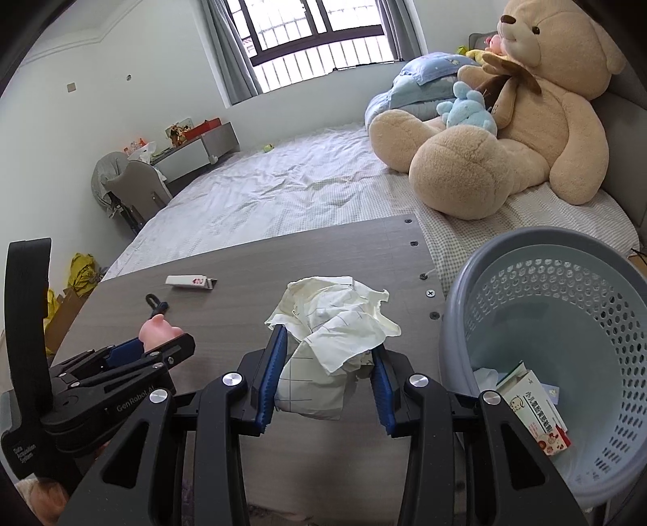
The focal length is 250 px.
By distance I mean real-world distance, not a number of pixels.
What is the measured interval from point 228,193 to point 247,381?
38.42 inches

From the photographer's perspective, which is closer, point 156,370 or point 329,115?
point 156,370

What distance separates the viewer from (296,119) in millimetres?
1476

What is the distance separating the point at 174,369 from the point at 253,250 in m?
0.19

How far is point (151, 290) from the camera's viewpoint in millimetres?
347

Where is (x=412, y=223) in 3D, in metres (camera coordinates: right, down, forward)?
(0.107, -0.065, 0.285)

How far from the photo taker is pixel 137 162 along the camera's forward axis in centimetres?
100.6

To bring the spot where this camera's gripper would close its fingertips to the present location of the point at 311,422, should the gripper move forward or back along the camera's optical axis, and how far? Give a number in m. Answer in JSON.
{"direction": "forward", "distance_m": 0.023}

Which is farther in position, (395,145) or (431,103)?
(431,103)

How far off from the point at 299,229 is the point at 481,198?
0.38 metres

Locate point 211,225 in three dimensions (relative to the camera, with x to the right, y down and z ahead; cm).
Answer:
(-35.7, -16.2, 71.4)

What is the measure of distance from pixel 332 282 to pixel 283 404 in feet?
0.21

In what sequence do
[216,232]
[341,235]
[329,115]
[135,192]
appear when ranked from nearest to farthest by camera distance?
[341,235], [216,232], [135,192], [329,115]

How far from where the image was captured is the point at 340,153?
3.038 feet

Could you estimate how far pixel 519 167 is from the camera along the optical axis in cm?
41.3

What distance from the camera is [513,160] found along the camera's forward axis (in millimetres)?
409

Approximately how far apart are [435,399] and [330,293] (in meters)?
0.07

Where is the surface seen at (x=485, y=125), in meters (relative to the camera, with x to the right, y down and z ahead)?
(0.416, -0.390, 0.453)

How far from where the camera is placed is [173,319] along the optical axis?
27.4cm

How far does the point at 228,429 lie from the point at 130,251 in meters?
1.14

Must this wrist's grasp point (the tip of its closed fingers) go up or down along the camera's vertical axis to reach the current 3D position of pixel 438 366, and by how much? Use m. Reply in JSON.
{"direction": "down", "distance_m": 0.028}

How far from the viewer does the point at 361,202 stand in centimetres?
57.0

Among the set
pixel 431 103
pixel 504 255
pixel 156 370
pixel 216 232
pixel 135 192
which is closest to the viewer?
pixel 156 370

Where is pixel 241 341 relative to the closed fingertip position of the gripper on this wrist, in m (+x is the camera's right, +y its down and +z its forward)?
(-0.081, 0.025, 0.093)

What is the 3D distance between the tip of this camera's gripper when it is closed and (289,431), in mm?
80

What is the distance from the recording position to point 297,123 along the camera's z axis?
1497 millimetres
